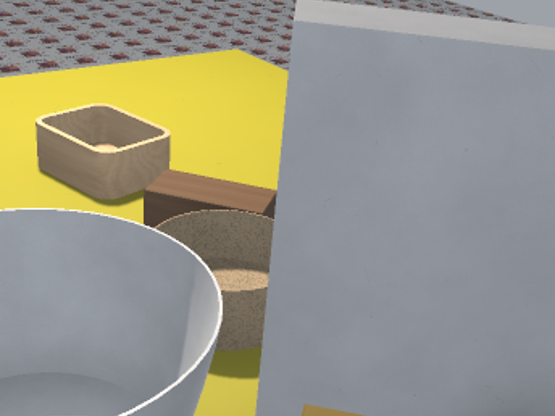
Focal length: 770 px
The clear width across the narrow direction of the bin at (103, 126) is 3 inches.
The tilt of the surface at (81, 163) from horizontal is 90 deg.
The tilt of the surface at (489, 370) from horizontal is 90 deg.
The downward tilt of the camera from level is 27 deg.
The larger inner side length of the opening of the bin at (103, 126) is 4 inches.
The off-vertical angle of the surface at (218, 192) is 90 deg.
